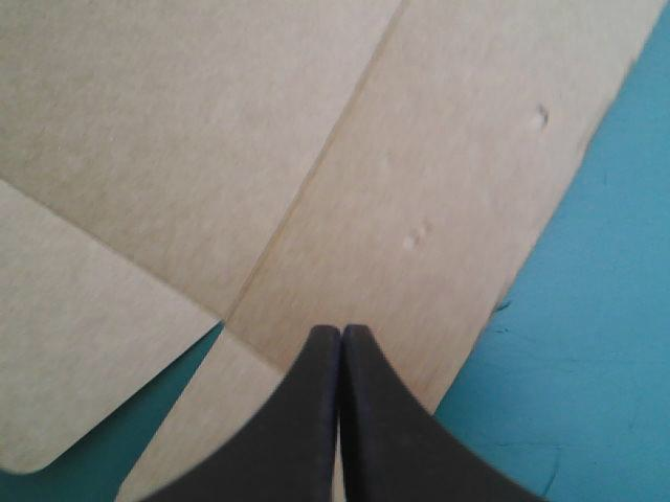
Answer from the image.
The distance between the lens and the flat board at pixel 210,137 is 23.0 centimeters.
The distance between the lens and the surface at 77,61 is 24.0 centimeters.
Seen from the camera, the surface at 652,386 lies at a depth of 20.8 centimeters.
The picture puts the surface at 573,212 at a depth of 22.3 centimeters.
